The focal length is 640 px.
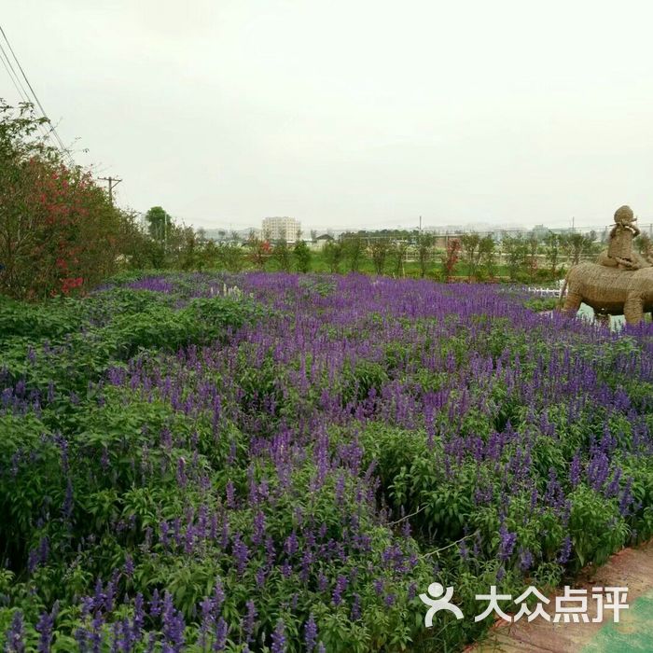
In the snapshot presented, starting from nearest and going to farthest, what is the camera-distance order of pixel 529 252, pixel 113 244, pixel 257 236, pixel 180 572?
pixel 180 572, pixel 113 244, pixel 529 252, pixel 257 236

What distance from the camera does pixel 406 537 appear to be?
10.8 ft

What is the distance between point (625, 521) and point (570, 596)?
813 mm

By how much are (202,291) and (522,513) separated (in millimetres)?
8975

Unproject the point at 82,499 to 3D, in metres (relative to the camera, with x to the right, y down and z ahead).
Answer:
(-1.21, 0.86, 3.16)

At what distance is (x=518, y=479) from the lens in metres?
3.84

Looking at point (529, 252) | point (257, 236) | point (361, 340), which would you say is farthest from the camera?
point (257, 236)

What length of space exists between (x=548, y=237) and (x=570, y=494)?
23.9 metres

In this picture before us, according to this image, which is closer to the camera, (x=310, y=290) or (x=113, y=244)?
(x=310, y=290)

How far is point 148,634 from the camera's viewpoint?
224 cm

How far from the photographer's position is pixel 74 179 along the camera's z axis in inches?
519

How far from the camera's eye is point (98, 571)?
2.91 metres

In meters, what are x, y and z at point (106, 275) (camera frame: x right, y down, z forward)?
(-5.68, -1.31, 16.47)

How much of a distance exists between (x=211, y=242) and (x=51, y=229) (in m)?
13.2

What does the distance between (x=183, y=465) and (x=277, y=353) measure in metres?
2.70

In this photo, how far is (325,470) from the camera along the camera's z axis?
3393 mm

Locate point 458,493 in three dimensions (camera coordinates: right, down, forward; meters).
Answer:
(0.74, 0.94, 3.59)

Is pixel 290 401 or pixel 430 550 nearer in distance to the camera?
pixel 430 550

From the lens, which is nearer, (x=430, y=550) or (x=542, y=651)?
(x=542, y=651)

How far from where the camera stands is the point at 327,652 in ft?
8.21

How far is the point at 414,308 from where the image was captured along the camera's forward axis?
10031 mm

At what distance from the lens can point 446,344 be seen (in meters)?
6.96

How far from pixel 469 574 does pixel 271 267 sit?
2499cm
